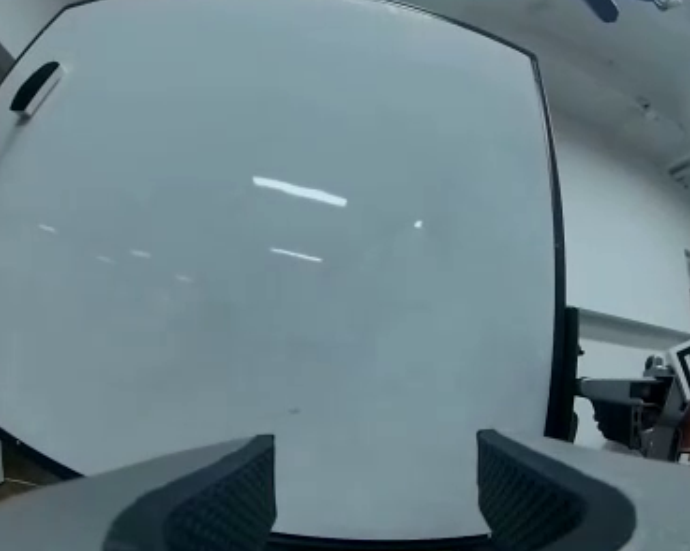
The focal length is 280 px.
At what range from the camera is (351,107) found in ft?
1.228

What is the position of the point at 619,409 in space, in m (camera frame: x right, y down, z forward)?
(0.346, 0.167, 0.238)

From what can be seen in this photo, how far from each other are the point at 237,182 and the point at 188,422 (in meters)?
0.275

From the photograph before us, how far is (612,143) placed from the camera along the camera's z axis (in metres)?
1.804

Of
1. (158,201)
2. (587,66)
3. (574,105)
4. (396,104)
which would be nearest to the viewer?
(158,201)

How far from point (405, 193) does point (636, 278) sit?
2.353 metres

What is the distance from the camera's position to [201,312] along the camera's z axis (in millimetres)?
292

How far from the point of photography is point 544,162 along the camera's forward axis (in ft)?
1.266

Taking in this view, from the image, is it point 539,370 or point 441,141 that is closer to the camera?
point 539,370

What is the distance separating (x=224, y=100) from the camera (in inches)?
14.26

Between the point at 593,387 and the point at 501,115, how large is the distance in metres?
0.441

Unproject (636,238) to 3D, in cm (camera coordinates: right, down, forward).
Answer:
(225.4, -34.3, 155.3)

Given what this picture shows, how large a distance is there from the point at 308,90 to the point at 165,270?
1.003 feet

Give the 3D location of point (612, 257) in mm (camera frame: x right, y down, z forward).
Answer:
(1885, -167, 1514)

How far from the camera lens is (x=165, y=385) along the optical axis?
0.269 meters

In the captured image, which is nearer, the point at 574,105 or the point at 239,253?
the point at 239,253

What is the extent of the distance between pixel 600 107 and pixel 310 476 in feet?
9.801

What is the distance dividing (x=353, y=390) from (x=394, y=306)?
0.103m

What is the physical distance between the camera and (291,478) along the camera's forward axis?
255mm

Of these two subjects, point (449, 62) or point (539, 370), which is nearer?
point (539, 370)

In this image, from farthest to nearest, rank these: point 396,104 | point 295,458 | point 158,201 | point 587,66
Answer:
point 587,66, point 396,104, point 158,201, point 295,458

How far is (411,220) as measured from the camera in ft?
1.107

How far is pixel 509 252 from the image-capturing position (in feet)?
1.111
